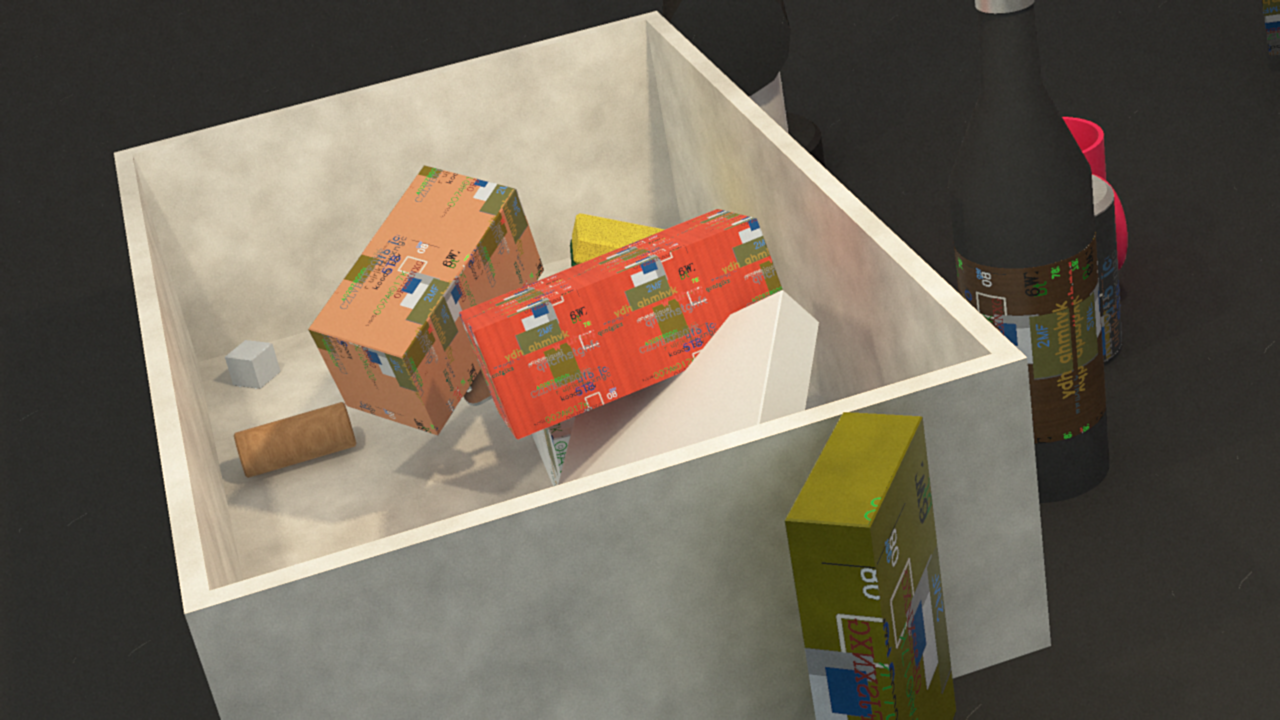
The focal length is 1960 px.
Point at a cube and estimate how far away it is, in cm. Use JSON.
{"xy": [252, 364], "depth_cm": 137.4}
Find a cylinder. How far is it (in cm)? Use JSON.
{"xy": [294, 439], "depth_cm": 126.6}
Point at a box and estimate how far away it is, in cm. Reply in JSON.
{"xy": [421, 296], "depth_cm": 114.3}
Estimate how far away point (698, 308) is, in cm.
104.3
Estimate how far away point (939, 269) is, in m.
1.376
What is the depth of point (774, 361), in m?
0.998
